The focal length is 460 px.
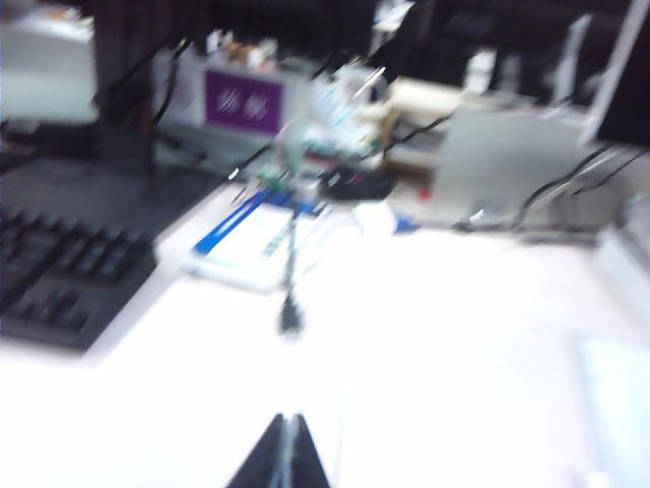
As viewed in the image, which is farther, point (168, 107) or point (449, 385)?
point (168, 107)

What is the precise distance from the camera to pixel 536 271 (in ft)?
1.862

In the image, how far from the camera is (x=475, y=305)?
486mm

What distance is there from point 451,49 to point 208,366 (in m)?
0.597

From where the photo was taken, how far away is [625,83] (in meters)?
0.425

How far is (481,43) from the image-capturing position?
702 mm

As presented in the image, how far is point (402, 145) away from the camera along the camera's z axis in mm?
688

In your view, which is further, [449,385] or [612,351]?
[612,351]

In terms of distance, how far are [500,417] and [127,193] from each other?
467 millimetres

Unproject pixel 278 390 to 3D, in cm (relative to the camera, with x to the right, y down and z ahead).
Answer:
(-4.1, 11.0, 34.8)

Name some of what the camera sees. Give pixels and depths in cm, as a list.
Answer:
- black keyboard (61, 290): 36.5 cm

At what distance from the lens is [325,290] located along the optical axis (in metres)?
0.468

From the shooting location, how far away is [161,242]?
0.495 meters

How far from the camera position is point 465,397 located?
14.65 inches

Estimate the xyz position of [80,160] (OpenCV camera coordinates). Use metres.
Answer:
(-0.334, -0.113, 0.613)

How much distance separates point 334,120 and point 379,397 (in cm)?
46.4

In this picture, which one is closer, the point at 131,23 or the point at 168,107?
the point at 131,23

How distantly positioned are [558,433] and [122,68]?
1.845ft
